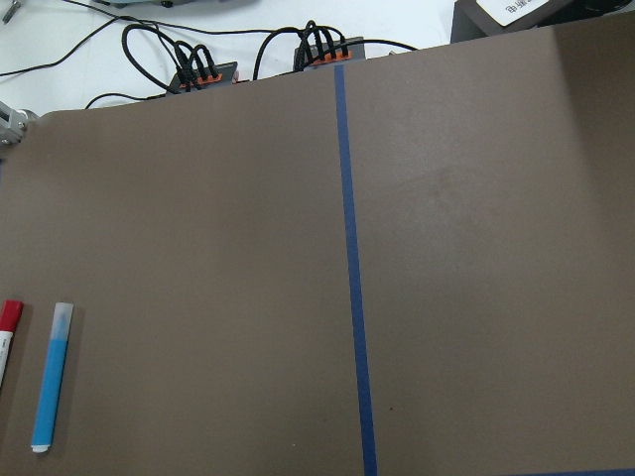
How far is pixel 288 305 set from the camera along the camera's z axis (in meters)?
0.413

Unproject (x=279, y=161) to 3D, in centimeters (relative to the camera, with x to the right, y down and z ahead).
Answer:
(-3.9, -7.6, 46.2)

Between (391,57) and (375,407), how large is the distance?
0.344 meters

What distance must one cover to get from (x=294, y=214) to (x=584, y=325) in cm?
26.4

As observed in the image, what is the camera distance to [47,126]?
0.530 m

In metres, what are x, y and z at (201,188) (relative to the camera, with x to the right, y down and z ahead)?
(-0.119, -0.049, 0.469)

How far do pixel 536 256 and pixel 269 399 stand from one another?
257 mm

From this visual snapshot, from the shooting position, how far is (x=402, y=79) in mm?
466

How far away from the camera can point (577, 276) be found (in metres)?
0.376

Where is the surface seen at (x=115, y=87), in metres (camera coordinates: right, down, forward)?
(-0.298, -0.220, 0.675)

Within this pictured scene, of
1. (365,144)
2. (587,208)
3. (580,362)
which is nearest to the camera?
(580,362)

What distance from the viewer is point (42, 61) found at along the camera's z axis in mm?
723

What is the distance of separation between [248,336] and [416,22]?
0.468m

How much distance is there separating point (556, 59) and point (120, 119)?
1.511 ft

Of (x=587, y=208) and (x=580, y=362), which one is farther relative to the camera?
(x=587, y=208)

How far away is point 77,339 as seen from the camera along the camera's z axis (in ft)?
1.450

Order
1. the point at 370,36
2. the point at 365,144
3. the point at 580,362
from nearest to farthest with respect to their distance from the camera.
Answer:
the point at 580,362 < the point at 365,144 < the point at 370,36

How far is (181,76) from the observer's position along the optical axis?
596mm

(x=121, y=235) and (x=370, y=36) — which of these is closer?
(x=121, y=235)

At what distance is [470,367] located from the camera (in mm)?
369

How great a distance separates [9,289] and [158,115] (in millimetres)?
240

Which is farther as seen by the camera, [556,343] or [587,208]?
[587,208]

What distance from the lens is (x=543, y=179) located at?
1.335ft
